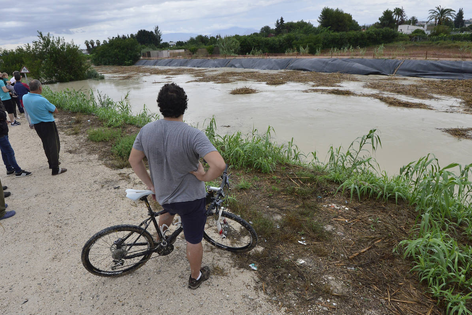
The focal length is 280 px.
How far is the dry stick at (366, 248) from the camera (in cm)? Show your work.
Edge pixels: (349, 258), (383, 238)
True size ~ 39.6 cm
Size in the image = sqrt((383 - 349)**2 + (258 - 238)**2) = 39 px
Depth = focal length * true size / size in the image = 280 * 39.6 / 39 = 284.3 cm
